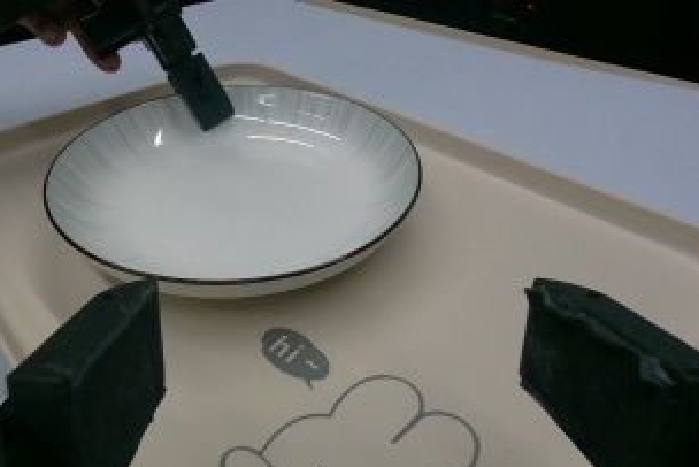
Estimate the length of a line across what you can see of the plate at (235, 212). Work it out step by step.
Real size ≈ 17.4 cm
Edges: (44, 190), (419, 190)
Apparent size = 419 - 44 = 375 px
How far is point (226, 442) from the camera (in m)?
0.166
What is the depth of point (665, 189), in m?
0.281
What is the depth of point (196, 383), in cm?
18.5
